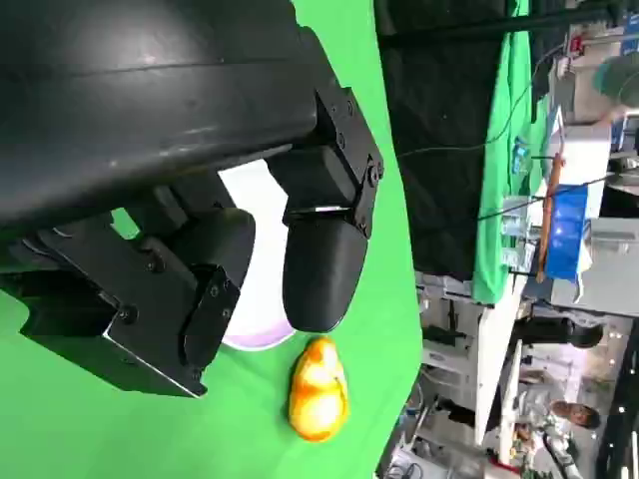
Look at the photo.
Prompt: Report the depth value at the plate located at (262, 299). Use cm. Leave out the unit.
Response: 35.9

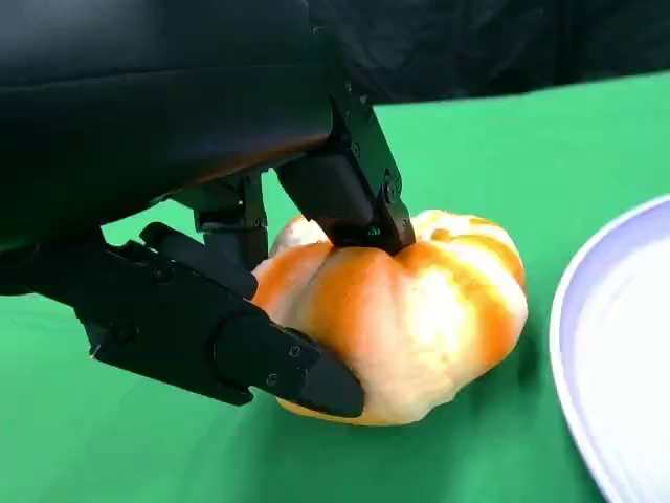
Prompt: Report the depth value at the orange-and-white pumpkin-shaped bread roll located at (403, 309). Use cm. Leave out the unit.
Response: 11.9

